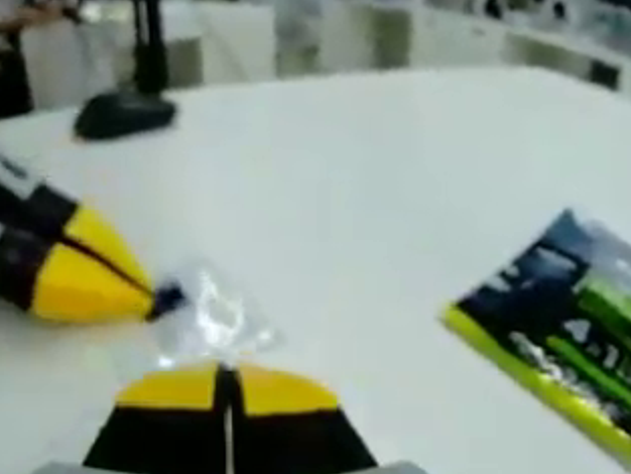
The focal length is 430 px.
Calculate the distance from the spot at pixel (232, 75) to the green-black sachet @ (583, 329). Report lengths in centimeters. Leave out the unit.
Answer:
198.8
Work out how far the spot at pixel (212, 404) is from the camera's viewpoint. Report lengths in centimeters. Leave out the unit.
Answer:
9.2
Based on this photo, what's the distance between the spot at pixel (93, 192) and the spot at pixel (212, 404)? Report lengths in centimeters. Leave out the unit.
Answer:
22.2
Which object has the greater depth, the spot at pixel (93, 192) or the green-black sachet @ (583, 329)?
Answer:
spot at pixel (93, 192)
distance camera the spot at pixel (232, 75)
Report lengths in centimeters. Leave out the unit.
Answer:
191.5
